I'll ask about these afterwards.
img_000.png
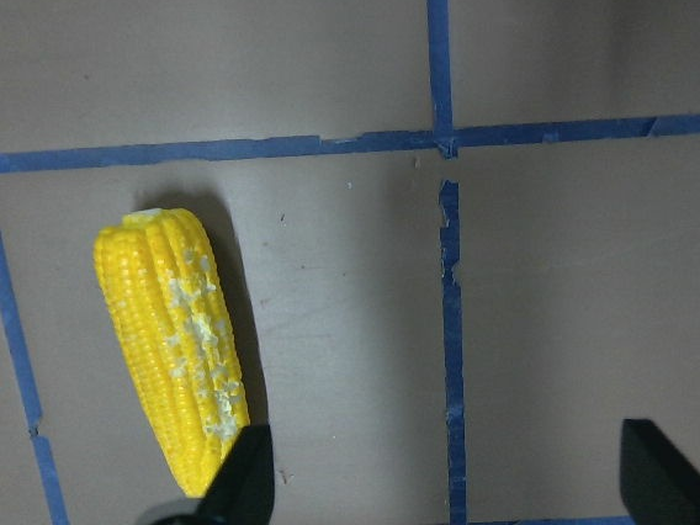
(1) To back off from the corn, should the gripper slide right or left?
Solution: right
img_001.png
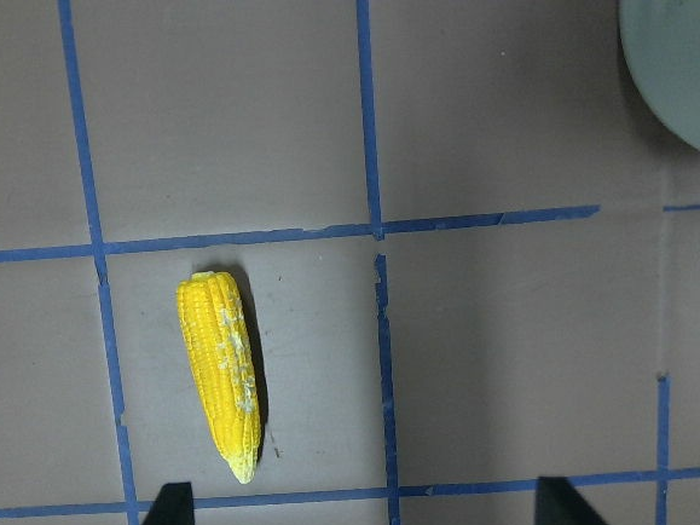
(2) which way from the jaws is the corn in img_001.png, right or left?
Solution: left
